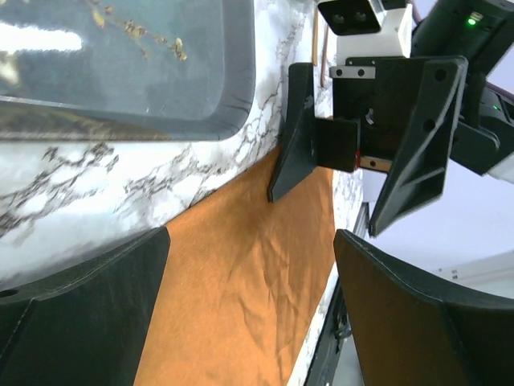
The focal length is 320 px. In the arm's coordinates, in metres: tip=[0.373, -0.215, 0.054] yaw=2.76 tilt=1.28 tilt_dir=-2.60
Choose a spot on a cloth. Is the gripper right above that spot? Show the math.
Cloth: pixel (250, 260)
Going straight down, the gripper lands at: (180, 232)
Error right in the picture ≈ 0.084 m
Error up in the picture ≈ -0.031 m
Picture right, in the arm's axes = (cos(yaw), sin(yaw)) = (cos(2.76), sin(2.76)) = (-0.928, 0.372)
Picture up, in the arm's axes = (-sin(yaw), cos(yaw)) = (-0.372, -0.928)
Move = error right · picture right + error up · picture up = 0.084 · (-0.928, 0.372) + (-0.031) · (-0.372, -0.928) = (-0.066, 0.060) m
Goal = tip + move = (0.373, -0.215) + (-0.066, 0.060) = (0.307, -0.155) m
Length of the move = √((-0.066)² + 0.060²) = 0.089 m
Lined up (within 0.02 m)? 0.089 ≥ 0.02, so no
